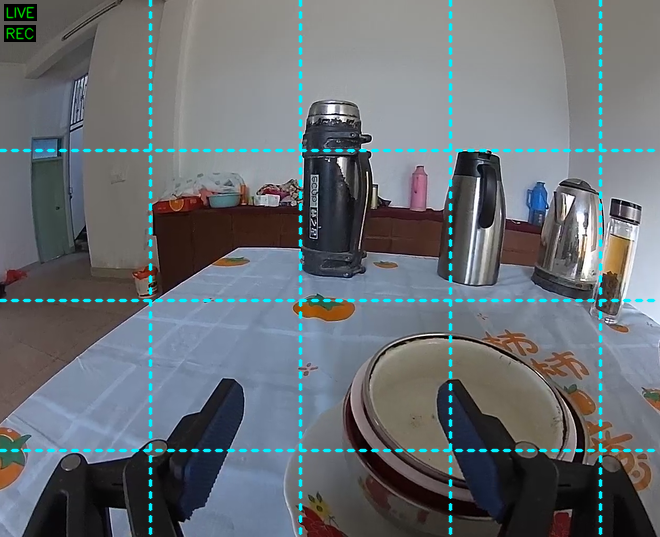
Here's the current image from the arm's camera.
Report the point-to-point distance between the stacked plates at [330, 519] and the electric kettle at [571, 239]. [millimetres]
678mm
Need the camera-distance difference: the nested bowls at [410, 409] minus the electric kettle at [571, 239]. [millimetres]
-360mm
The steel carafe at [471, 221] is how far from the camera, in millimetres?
550mm
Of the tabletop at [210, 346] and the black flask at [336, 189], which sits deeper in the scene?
The black flask
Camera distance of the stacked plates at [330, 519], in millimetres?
119mm
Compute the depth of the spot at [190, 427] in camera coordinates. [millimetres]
76mm
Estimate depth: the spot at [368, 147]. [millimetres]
2486mm
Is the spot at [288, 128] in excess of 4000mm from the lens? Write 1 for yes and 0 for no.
0
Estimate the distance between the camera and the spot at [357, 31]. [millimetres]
2222mm
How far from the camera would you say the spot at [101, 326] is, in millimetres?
2044mm
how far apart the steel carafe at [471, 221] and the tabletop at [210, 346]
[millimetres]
483mm
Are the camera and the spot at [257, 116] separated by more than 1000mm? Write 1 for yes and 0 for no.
1
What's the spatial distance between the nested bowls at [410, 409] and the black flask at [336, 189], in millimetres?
453mm
